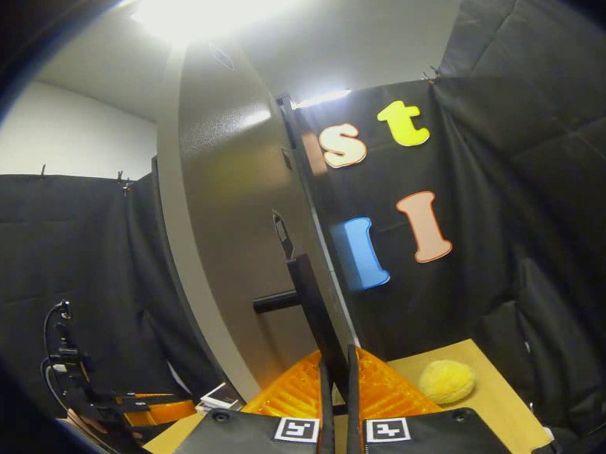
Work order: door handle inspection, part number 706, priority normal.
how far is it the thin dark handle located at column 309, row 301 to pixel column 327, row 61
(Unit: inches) 55.0 inches
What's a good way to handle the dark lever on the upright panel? Grip it firmly and move it gently, without forcing it if it resists.
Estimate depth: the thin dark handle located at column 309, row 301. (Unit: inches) 4.3 inches
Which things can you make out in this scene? I can see a tall grey door-like panel with a dark handle, orange gripper fingers, colourful letter shapes, black curtains, a fuzzy yellow object and another orange and black device on the left.
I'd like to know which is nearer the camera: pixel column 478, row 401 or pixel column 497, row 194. Pixel column 478, row 401
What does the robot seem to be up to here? Possibly opening a door by its handle
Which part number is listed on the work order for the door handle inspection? The part number listed is 706.
